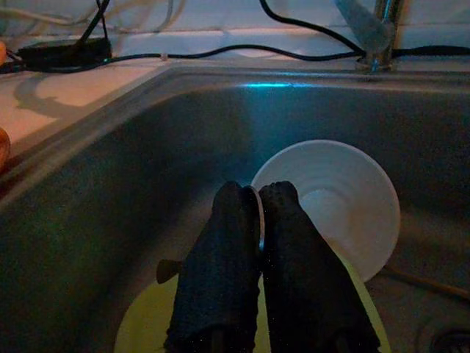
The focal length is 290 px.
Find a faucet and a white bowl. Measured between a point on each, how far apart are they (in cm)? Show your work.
Faucet: pixel (374, 29), depth ≈ 29.1 cm
White bowl: pixel (348, 198), depth ≈ 33.6 cm
Difference in the image plane ≈ 17.4 cm
Depth difference = 33.6 - 29.1 = 4.5 cm
Distance = √(difference in the image plane² + depth difference²) = √(17.4² + 4.5²) = 18.0 cm
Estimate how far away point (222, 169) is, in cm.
40.9
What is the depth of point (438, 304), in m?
0.30
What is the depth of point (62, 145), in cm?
24.3
